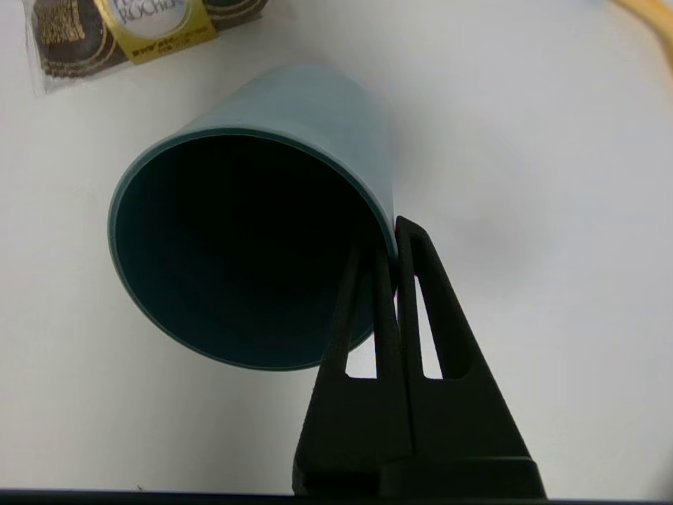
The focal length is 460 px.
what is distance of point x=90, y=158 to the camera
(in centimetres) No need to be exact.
25 cm
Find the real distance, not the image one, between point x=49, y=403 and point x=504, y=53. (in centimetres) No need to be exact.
32 cm
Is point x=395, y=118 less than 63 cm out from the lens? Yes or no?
yes
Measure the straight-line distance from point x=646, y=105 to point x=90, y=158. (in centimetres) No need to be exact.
33 cm
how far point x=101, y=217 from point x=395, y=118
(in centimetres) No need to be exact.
17 cm
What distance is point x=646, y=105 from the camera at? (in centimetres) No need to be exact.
28 cm
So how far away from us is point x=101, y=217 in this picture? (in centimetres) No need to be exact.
25 cm
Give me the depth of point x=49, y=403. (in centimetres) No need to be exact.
25 cm
